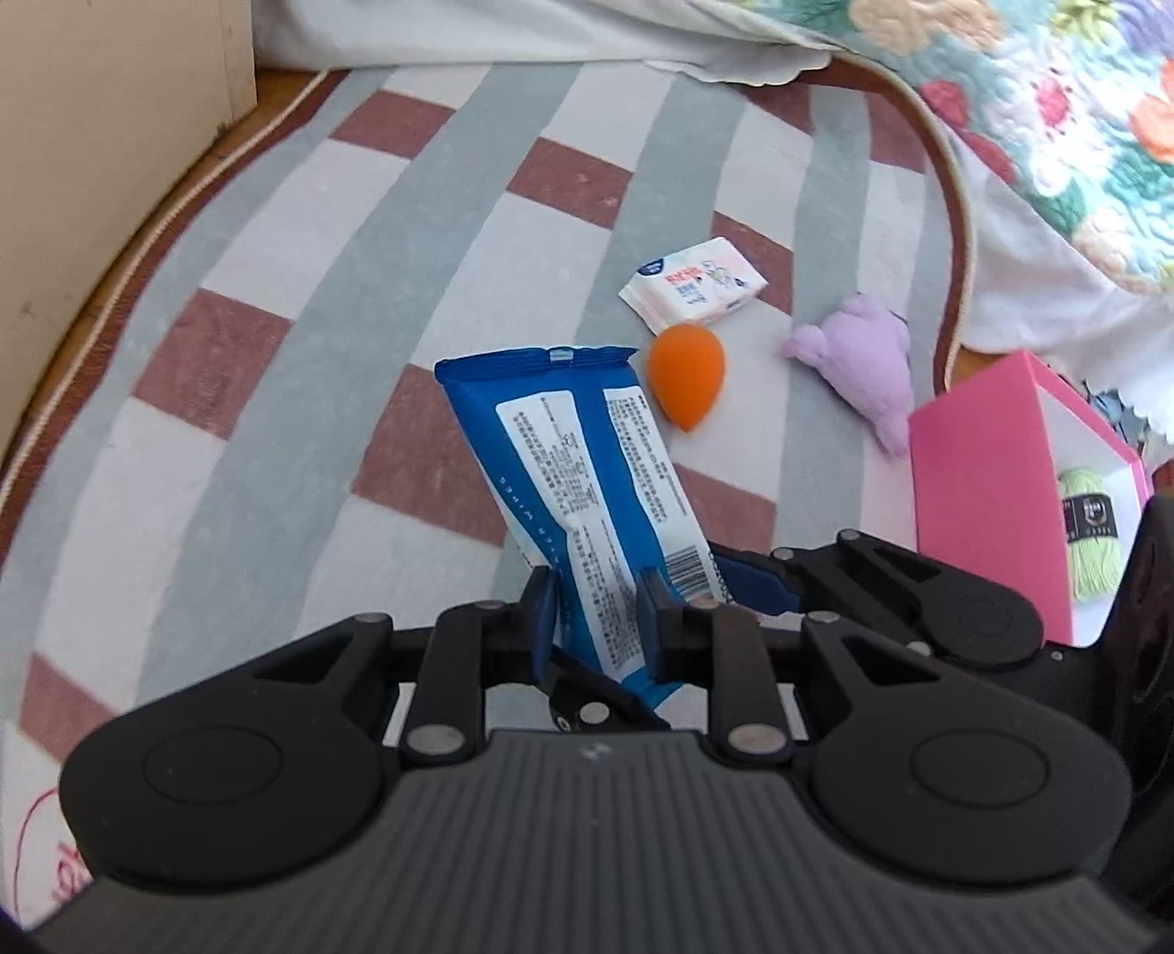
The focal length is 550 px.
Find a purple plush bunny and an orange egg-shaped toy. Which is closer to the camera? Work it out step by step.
Purple plush bunny: pixel (858, 349), depth ≈ 30.4 cm
Orange egg-shaped toy: pixel (687, 359), depth ≈ 26.0 cm
Comparison: 26.0 < 30.4
Closer to the camera: orange egg-shaped toy
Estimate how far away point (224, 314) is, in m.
0.225
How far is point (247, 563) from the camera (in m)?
0.193
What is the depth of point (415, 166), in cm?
29.4
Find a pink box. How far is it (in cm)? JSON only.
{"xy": [988, 445], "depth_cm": 26.8}
